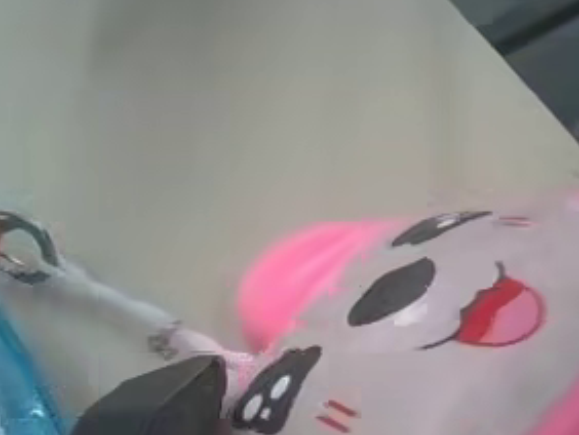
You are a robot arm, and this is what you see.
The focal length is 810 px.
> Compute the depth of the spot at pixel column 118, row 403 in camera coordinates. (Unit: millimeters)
81 millimetres
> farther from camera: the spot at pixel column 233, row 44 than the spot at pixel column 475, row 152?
yep
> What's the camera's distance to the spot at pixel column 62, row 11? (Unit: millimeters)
229 millimetres
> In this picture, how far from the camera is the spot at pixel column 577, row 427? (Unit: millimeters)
80 millimetres
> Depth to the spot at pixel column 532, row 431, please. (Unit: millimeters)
79 millimetres
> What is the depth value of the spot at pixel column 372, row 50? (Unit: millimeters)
203 millimetres
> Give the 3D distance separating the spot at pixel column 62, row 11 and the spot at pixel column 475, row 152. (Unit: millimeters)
119 millimetres
